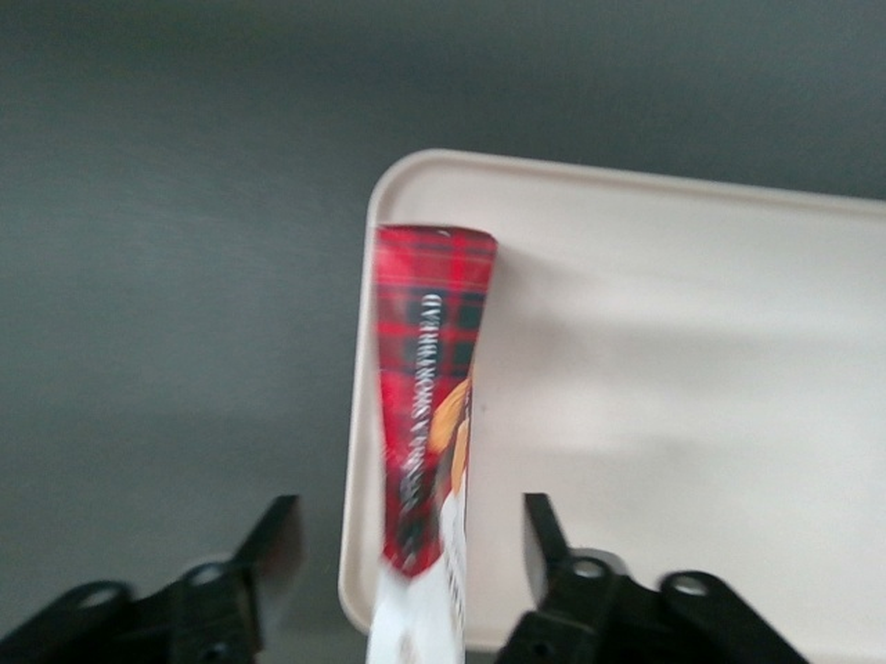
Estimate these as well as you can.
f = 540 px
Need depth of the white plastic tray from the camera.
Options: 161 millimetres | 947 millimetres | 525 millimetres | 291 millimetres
291 millimetres
